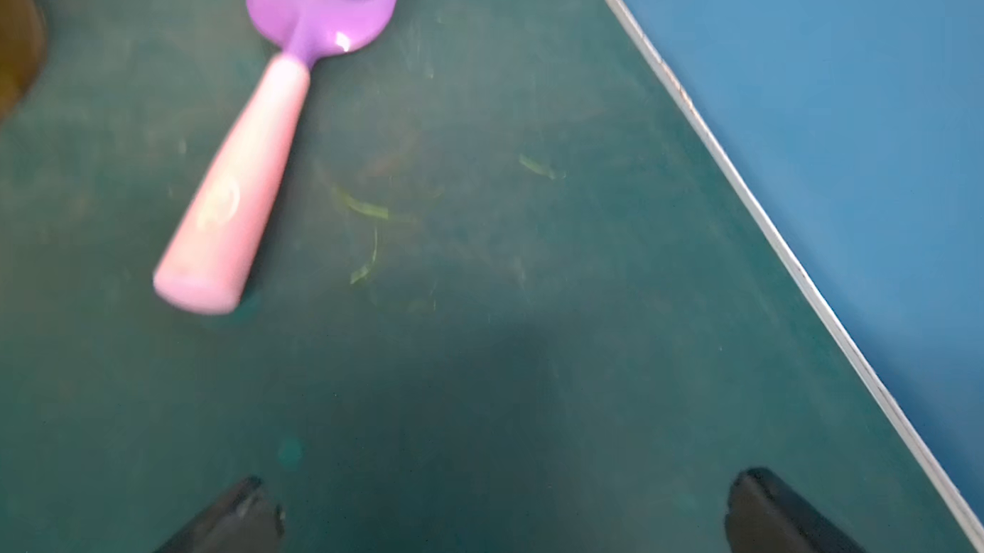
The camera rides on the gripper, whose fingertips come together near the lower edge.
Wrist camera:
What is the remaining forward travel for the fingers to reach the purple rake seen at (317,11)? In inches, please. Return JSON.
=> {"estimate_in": 7.8}
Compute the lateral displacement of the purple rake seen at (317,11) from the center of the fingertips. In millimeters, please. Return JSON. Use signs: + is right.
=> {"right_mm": -88}
